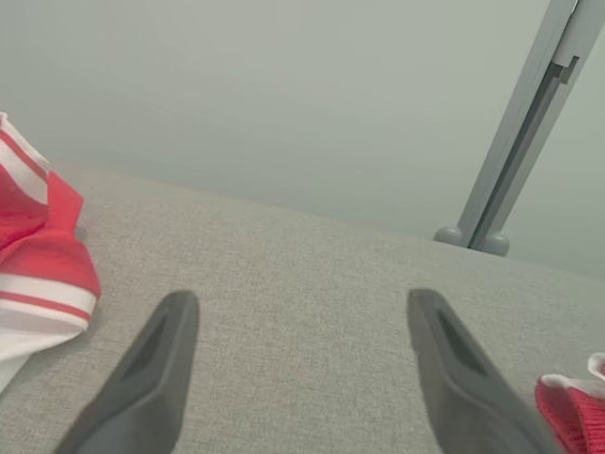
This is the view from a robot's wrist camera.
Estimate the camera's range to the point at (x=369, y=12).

~25.4 inches

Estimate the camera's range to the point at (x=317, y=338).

~11.9 inches

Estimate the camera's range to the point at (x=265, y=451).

~9.1 inches

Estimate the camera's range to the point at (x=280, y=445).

~9.2 inches

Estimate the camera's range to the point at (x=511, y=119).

~27.5 inches

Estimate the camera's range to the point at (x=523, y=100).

~27.0 inches

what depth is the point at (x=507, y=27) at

~25.2 inches

